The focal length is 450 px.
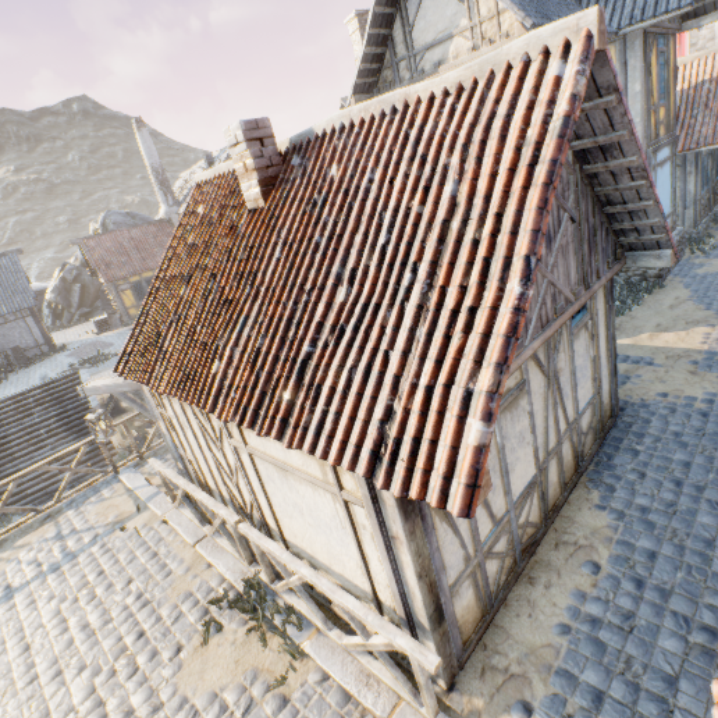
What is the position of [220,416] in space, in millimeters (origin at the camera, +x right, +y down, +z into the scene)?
(-1713, 704, 5593)

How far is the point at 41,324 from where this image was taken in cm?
2641

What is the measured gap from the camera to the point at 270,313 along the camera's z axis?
5.52 m

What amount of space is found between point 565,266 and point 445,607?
4.13m

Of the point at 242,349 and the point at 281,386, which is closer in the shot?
the point at 281,386

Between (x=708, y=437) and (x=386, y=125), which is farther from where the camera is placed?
(x=708, y=437)

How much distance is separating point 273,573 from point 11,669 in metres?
3.99

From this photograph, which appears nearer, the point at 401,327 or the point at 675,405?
the point at 401,327

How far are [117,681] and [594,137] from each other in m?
8.96

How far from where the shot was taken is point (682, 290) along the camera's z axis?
1275 cm

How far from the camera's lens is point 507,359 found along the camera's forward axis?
10.6 ft

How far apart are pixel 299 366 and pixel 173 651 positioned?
14.9 ft

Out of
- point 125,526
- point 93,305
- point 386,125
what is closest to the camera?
point 386,125

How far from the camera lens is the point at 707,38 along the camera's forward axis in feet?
130

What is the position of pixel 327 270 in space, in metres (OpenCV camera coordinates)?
(-0.35, -1.02, 5.07)

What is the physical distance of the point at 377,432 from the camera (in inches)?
148

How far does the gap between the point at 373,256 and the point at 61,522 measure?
375 inches

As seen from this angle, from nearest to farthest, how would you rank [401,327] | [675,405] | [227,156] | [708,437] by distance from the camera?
[401,327] → [708,437] → [675,405] → [227,156]

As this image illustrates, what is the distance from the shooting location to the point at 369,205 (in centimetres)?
495

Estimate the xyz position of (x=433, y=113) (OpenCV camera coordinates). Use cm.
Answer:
(83, -274, 484)

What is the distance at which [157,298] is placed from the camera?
330 inches

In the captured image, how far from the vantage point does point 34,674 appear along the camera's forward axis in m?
6.48

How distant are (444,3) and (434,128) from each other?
294 inches
